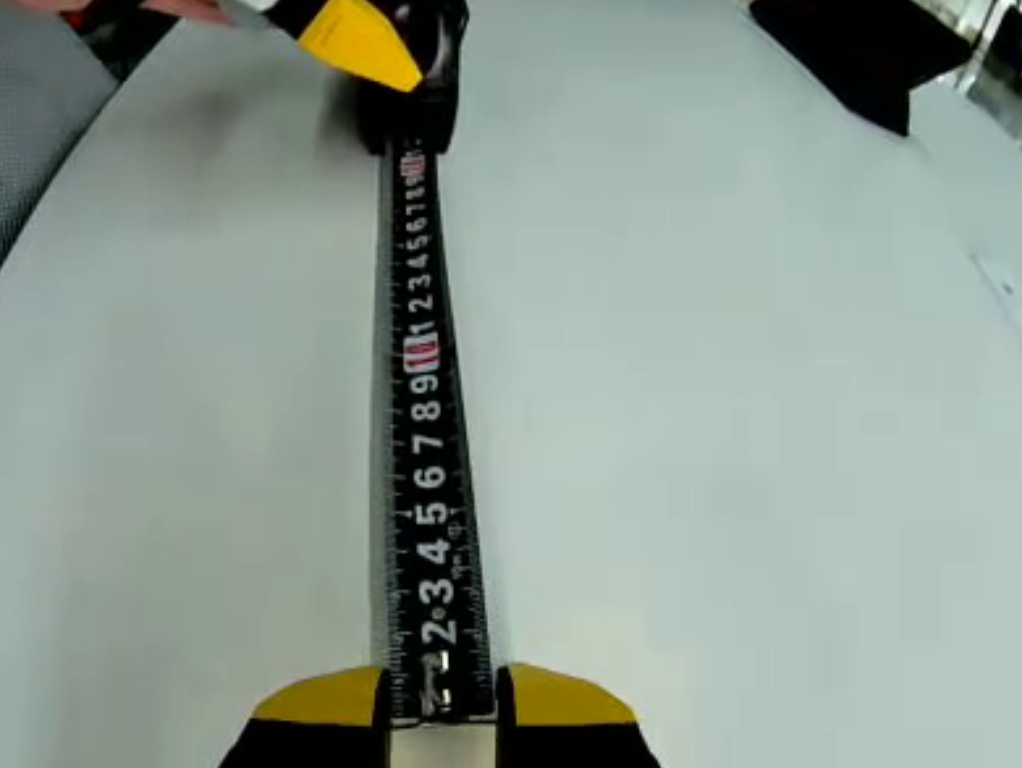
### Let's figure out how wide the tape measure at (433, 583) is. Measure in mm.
approx. 22 mm

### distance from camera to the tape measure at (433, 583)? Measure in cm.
approx. 12.0 cm

